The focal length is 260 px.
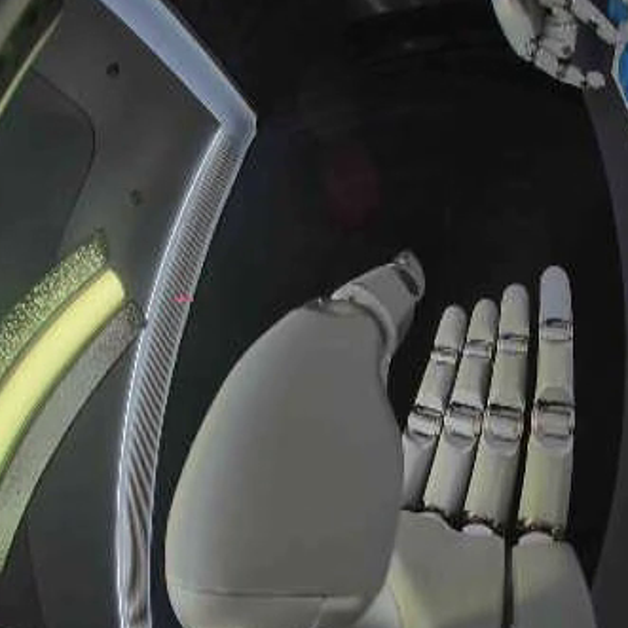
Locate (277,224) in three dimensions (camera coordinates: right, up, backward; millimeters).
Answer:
(-154, 296, -1065)

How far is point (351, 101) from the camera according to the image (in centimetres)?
107.6

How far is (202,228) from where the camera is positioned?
1417 mm

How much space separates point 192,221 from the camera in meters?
1.387

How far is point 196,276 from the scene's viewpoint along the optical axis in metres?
1.367

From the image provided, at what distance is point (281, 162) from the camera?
4.091 feet

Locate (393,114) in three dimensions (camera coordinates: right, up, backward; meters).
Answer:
(0.275, 0.630, -0.872)

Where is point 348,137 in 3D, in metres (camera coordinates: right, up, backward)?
(0.117, 0.589, -0.987)

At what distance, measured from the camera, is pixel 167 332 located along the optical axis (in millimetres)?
1246

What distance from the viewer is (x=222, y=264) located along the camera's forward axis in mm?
1240

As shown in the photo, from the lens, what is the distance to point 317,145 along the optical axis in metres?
1.105

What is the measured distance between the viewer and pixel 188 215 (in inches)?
54.24
